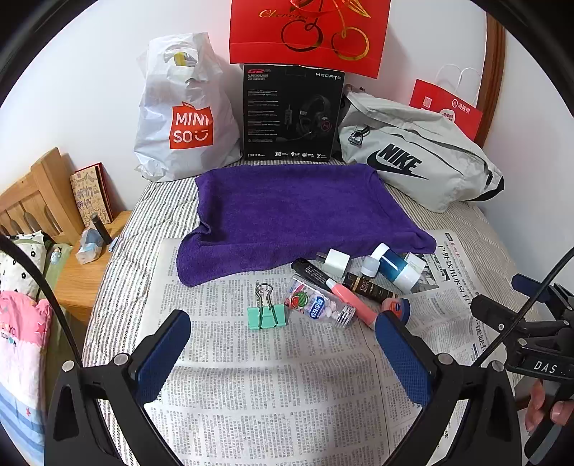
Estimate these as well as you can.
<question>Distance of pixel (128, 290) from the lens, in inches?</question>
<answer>The depth is 10.0 inches.</answer>
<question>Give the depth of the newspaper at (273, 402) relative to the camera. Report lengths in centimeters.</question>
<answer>Close to 17.7 centimeters.</answer>
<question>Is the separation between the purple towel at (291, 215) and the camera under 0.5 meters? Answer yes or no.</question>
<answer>yes</answer>
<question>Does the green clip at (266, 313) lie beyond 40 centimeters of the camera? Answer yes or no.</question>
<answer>no</answer>
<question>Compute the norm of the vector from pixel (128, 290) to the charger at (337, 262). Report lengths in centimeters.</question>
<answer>approx 29.5 centimeters</answer>
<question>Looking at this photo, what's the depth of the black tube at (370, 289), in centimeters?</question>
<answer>Roughly 27.0 centimeters from the viewpoint.</answer>
